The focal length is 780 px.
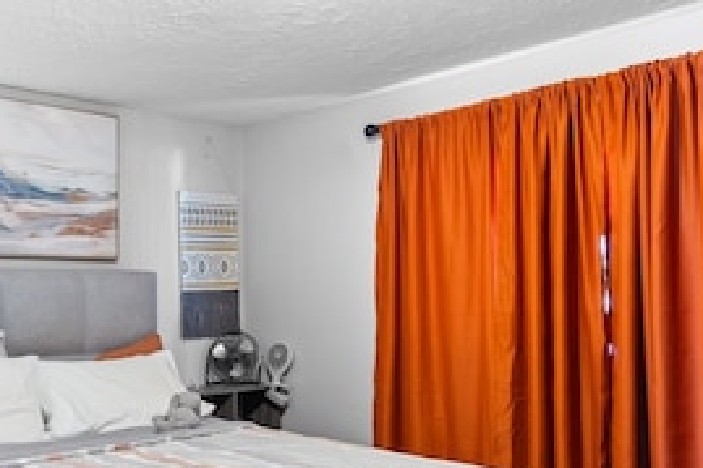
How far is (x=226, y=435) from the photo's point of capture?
2978 millimetres

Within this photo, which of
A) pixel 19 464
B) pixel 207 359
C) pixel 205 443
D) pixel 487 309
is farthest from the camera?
pixel 207 359

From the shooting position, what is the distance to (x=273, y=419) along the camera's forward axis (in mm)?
4334

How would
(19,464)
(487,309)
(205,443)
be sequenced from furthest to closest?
1. (487,309)
2. (205,443)
3. (19,464)

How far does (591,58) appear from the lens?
334 centimetres

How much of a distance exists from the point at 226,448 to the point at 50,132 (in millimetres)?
1903

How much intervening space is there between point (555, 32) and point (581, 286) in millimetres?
993

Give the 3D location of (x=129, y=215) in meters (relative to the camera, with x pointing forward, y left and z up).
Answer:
(4.04, 1.19, 0.10)

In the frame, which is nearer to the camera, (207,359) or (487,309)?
(487,309)

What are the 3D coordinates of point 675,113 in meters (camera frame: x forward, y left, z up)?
(3.05, -1.11, 0.41)

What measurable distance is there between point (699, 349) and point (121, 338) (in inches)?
98.1

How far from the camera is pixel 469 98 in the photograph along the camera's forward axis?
3.70 m

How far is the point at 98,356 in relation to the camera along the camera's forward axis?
3.65 meters

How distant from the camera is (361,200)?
13.3 ft

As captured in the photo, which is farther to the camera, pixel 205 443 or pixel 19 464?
pixel 205 443

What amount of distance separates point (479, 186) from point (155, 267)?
1748 millimetres

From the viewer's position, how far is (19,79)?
3.45 metres

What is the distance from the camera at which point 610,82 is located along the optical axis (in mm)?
3205

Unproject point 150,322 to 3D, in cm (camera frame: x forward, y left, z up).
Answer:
(395, 106, -46)

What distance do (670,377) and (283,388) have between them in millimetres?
2045

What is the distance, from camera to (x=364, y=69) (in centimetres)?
362

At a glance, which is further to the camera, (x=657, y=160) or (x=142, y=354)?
(x=142, y=354)

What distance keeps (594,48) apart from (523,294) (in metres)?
1.00
